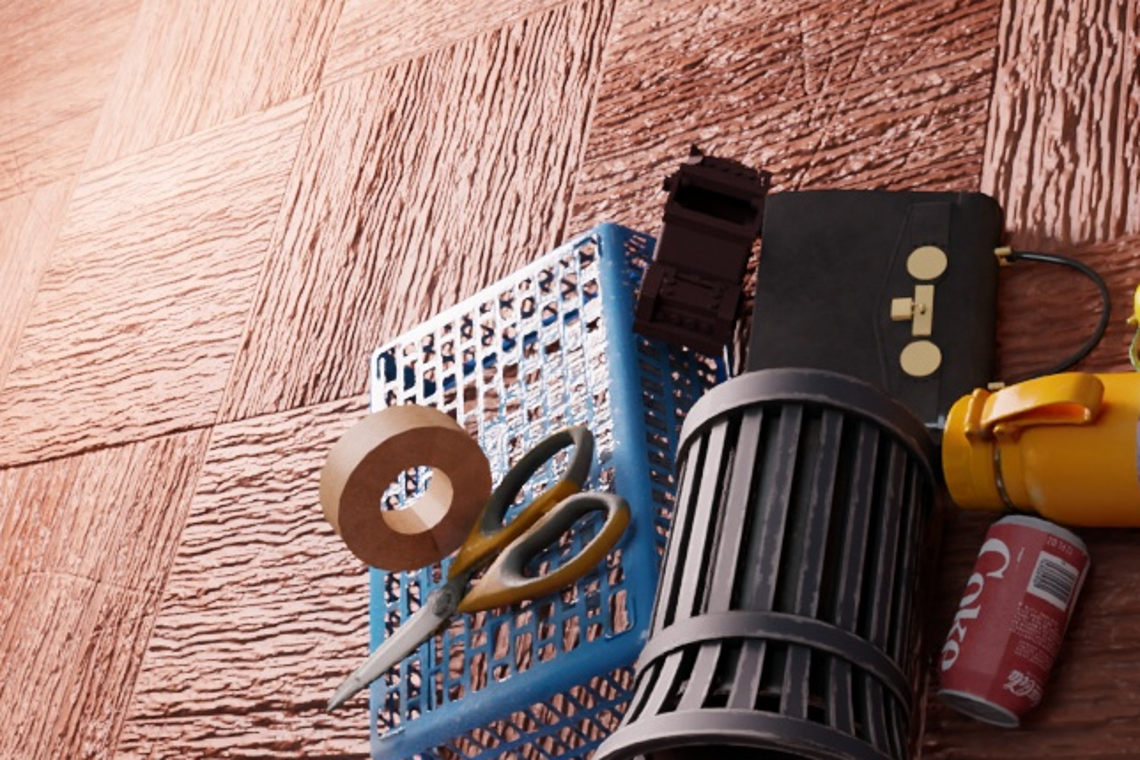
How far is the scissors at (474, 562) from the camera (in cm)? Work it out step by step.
Edge pixels: (327, 710), (595, 442)
True size parallel to the image plane: about 21.3 cm
Size in the image = sqrt((595 - 327)^2 + (710 - 442)^2) = 379 px
Focal length: about 1620 px
Distance from the camera = focal length * true size / size in the image = 1620 * 21.3 / 379 = 91.0 cm
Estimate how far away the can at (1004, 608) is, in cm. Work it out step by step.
Edge pixels: (1048, 521), (976, 719)
True size parallel to the image plane: about 10.5 cm
Size in the image = sqrt((1048 - 976)^2 + (719 - 521)^2) = 211 px
Distance from the camera = focal length * true size / size in the image = 1620 * 10.5 / 211 = 80.6 cm
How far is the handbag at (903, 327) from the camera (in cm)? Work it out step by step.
Edge pixels: (751, 311), (1109, 311)
True size parallel to the image plane: about 20.2 cm
Size in the image = 1109 - 751 = 358 px
Distance from the camera = focal length * true size / size in the image = 1620 * 20.2 / 358 = 91.4 cm
